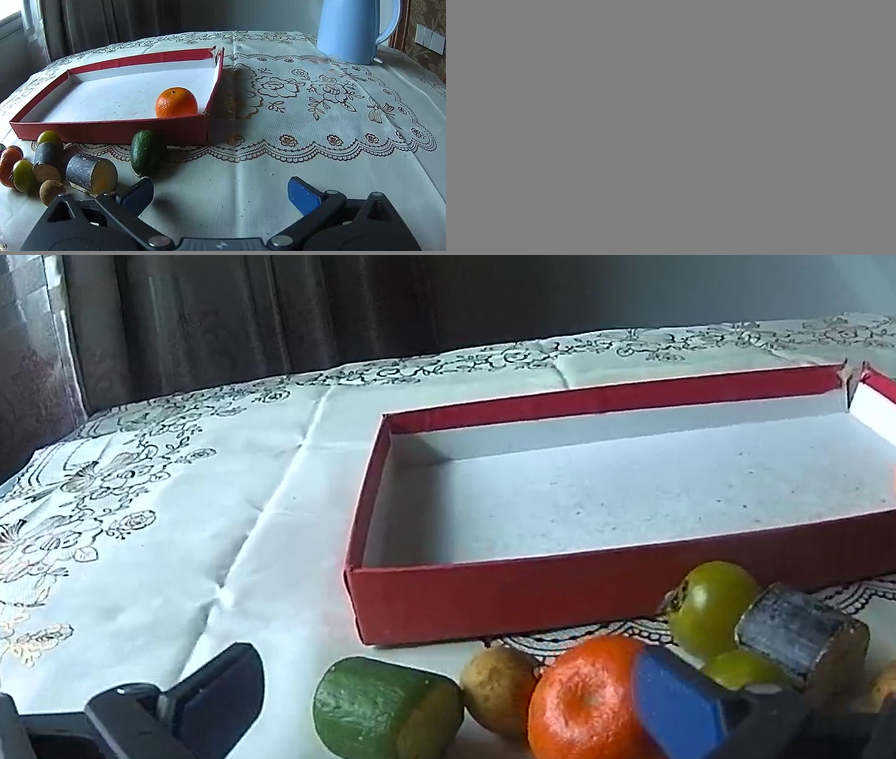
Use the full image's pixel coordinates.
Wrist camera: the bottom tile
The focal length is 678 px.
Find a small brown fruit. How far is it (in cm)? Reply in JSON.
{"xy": [499, 702], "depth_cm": 18.8}
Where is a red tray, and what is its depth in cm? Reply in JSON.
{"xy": [514, 582], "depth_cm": 23.0}
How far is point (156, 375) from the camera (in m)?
0.74
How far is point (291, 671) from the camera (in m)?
0.24
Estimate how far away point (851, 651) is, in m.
0.17
